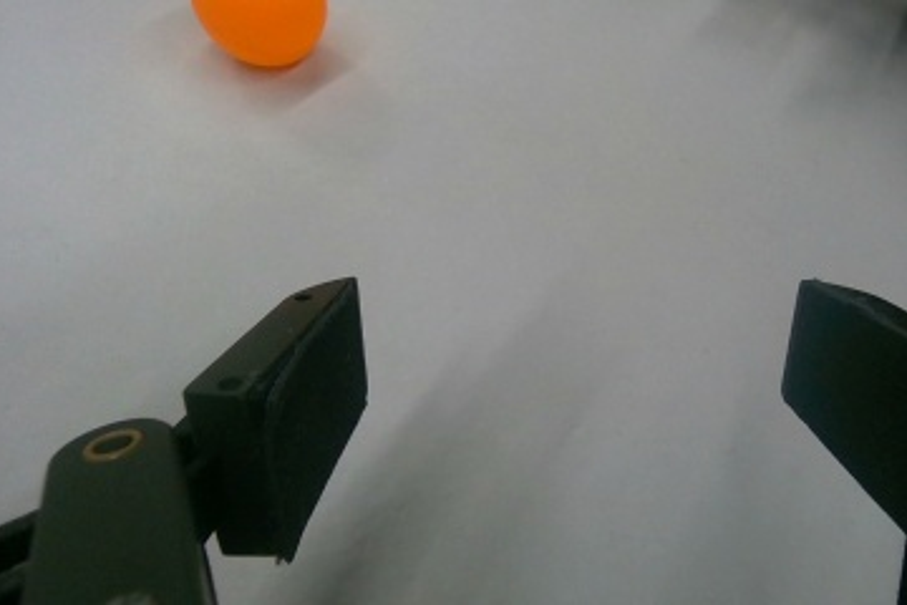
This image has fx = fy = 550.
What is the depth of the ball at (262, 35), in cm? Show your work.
True size ≈ 3.3 cm
Edges: (210, 35), (321, 35)
Size in pixels = 321 - 210 = 111 px
Distance from the camera = focal length · true size / size in pixels = 550 · 3.3 / 111 = 16.4 cm
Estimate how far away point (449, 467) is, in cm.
13.4
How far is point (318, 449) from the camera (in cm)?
8.0
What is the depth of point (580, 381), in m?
0.152
